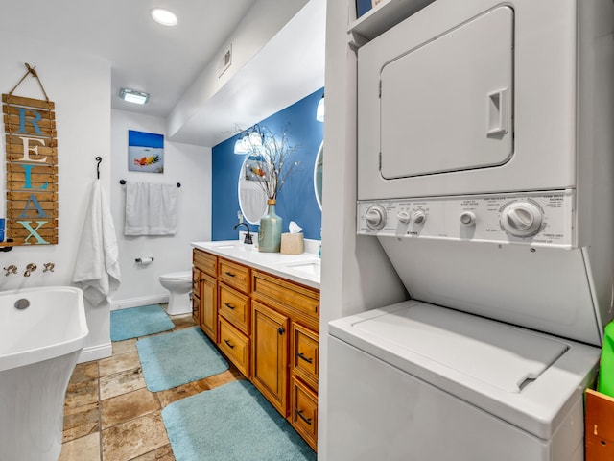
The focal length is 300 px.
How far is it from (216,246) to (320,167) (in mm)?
1415

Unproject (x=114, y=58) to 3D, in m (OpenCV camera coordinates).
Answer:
(-1.67, -1.50, 2.57)

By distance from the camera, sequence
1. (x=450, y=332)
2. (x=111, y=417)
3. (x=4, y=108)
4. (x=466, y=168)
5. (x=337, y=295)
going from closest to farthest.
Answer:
1. (x=466, y=168)
2. (x=450, y=332)
3. (x=337, y=295)
4. (x=111, y=417)
5. (x=4, y=108)

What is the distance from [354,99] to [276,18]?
105cm

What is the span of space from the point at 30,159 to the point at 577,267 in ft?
10.8

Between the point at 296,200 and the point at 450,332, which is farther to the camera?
the point at 296,200

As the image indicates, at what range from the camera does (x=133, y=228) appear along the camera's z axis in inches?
151

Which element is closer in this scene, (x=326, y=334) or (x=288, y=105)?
(x=326, y=334)

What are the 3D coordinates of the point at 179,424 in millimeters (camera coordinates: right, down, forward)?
(-744, 1132, 1735)

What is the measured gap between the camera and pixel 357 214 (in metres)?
1.05

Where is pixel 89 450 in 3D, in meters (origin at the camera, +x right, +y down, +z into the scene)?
(-1.14, 1.15, 1.55)

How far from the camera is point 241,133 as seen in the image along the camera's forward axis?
11.1ft

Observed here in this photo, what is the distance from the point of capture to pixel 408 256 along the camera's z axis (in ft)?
3.48

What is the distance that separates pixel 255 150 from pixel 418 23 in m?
2.48

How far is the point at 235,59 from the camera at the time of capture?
2.16m

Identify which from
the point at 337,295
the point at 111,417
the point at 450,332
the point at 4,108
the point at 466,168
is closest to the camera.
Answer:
the point at 466,168

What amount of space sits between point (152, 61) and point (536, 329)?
3.24m

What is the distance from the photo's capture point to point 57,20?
211 centimetres

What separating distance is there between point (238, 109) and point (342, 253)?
93.4 inches

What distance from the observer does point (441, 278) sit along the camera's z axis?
103 cm

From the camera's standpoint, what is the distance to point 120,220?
3.82 meters

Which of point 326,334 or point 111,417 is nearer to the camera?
point 326,334

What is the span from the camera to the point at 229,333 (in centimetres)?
231
